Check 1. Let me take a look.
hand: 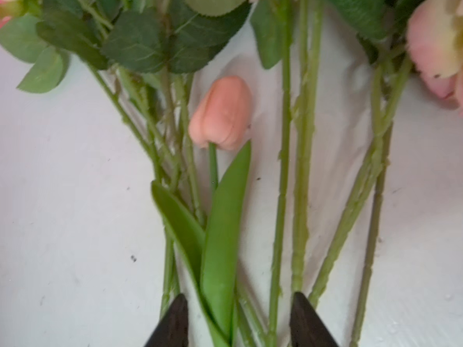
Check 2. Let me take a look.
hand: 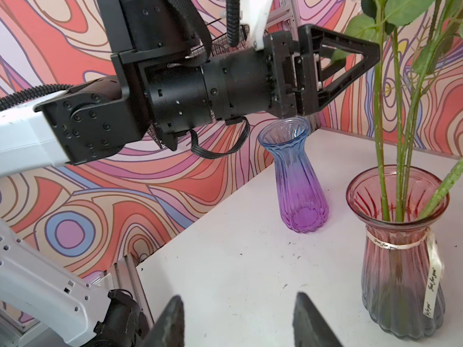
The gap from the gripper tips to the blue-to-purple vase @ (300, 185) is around 44.9 centimetres.
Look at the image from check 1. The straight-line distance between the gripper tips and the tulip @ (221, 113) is 9.4 centimetres.
